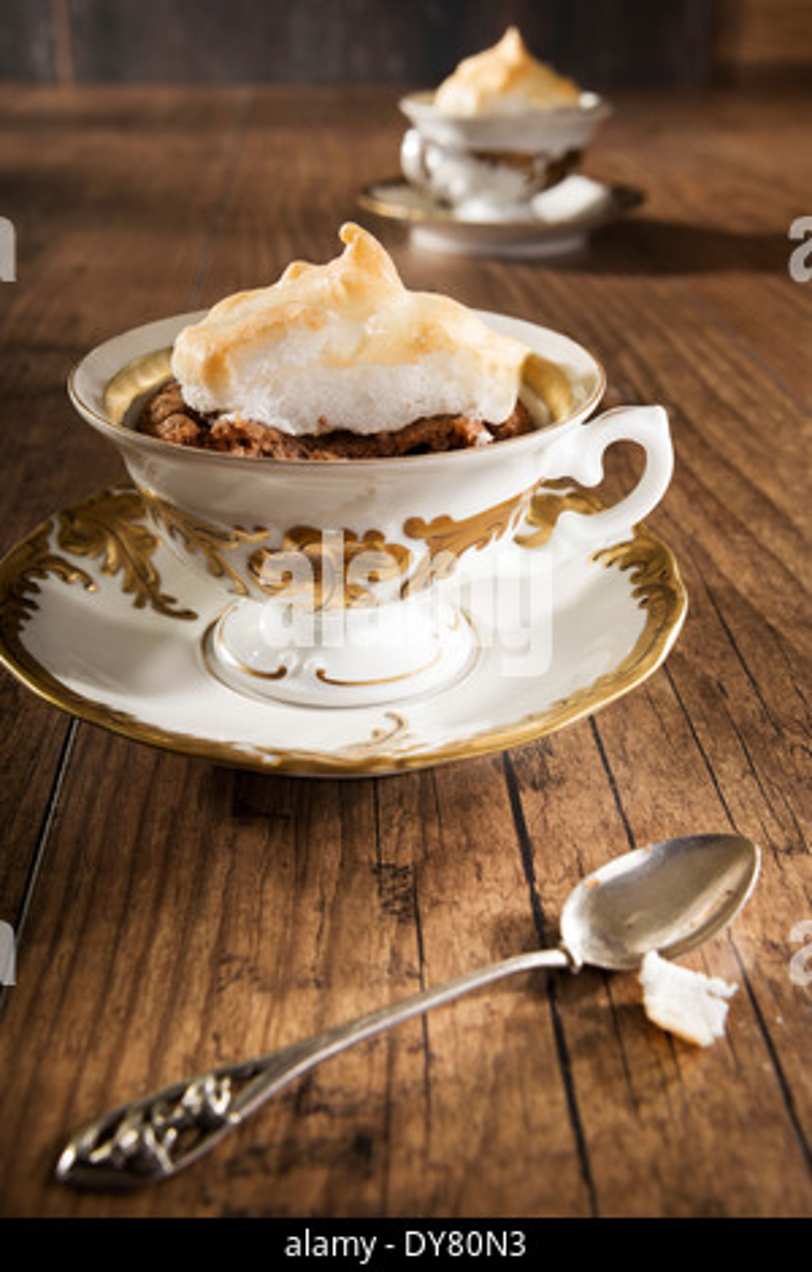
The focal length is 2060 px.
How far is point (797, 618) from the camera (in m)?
0.513
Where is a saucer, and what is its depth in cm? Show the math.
Location: (507, 234)
Opposite edges: (366, 209), (642, 201)
Span in the image = √((642 − 366)² + (209 − 201)²) = 276 px
Actual span ≈ 11.6 cm
Depth = focal length × actual span / span in the image = 2060 × 11.6 / 276 = 86.6 cm
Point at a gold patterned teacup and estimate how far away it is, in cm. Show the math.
Location: (361, 520)
Opposite edges: (161, 537), (664, 488)
Span in the image = √((664 − 161)² + (537 − 488)²) = 505 px
Actual span ≈ 11.1 cm
Depth = focal length × actual span / span in the image = 2060 × 11.1 / 505 = 45.3 cm
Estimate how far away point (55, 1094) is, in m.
0.362
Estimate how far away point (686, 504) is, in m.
0.583
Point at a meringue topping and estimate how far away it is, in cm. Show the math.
Location: (347, 350)
Opposite edges: (174, 347), (529, 353)
Span in the image = √((529 − 174)² + (353 − 347)²) = 355 px
Actual span ≈ 7.7 cm
Depth = focal length × actual span / span in the image = 2060 × 7.7 / 355 = 44.7 cm
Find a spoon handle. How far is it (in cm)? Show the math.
Location: (236, 1094)
Opposite edges: (58, 1175), (561, 948)
Span in the image = √((561 − 58)² + (1175 − 948)²) = 552 px
Actual span ≈ 9.5 cm
Depth = focal length × actual span / span in the image = 2060 × 9.5 / 552 = 35.5 cm
